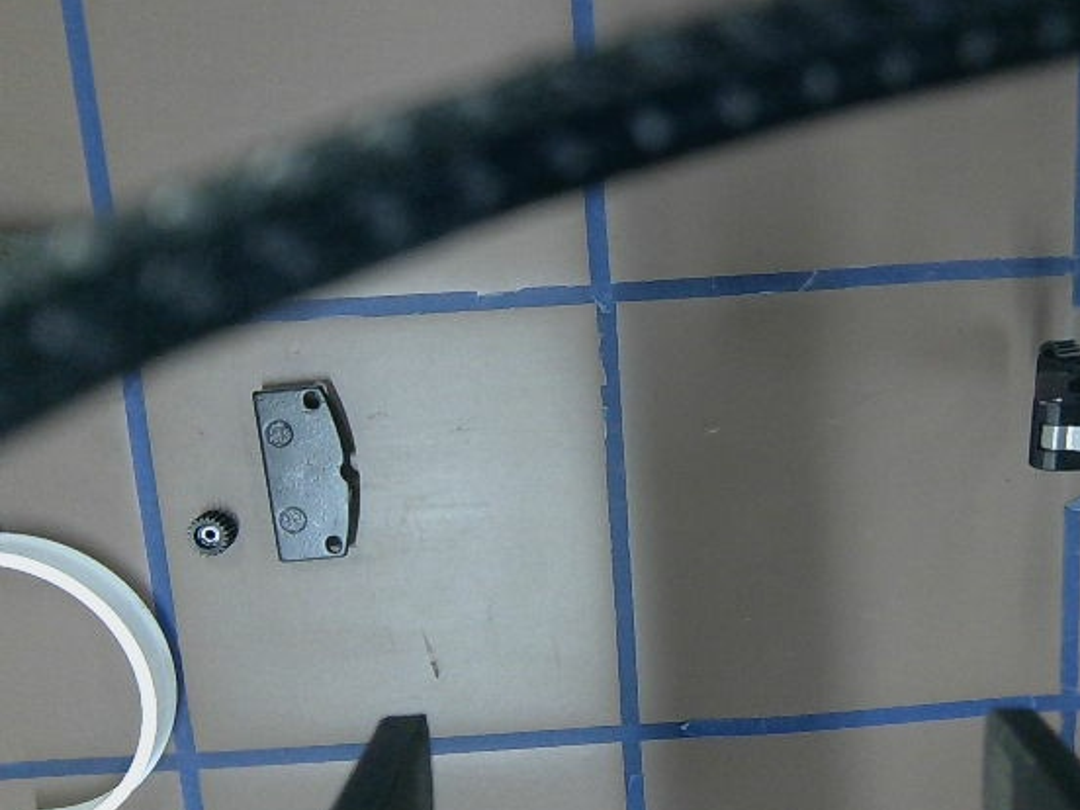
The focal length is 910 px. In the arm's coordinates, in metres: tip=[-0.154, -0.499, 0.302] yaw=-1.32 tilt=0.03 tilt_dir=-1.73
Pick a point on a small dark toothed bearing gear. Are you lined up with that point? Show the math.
Small dark toothed bearing gear: at (216, 529)
Where the gripper would land: (641, 440)
Offset right in the picture: about -0.219 m
Offset up in the picture: about -0.039 m
Picture right, in the arm's axes = (cos(yaw), sin(yaw)) = (cos(-1.32), sin(-1.32)) = (0.248, -0.969)
Picture up, in the arm's axes = (-sin(yaw), cos(yaw)) = (0.969, 0.248)
Move = offset right * picture right + offset up * picture up = -0.219 * (0.248, -0.969) + (-0.039) * (0.969, 0.248) = (-0.092, 0.203) m
New position = tip + move = (-0.154, -0.499) + (-0.092, 0.203) = (-0.246, -0.296) m
Length of the move = sqrt((-0.092)^2 + 0.203^2) = 0.223 m
Lined up (within 0.02 m)? 0.223 >= 0.02, so no
